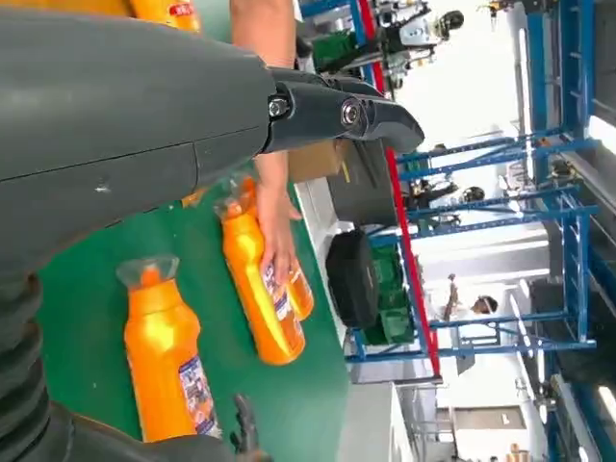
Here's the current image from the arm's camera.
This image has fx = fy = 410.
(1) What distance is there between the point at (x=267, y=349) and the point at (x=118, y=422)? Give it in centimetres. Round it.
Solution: 32 centimetres or so.
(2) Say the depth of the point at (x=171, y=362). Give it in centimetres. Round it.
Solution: 42 centimetres.
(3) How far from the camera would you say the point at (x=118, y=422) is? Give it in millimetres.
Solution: 413 millimetres, roughly.
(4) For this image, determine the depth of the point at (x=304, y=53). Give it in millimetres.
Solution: It's about 1309 millimetres away.
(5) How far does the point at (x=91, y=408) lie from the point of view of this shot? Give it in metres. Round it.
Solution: About 0.39 metres.
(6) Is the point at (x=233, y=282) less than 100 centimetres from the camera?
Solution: Yep
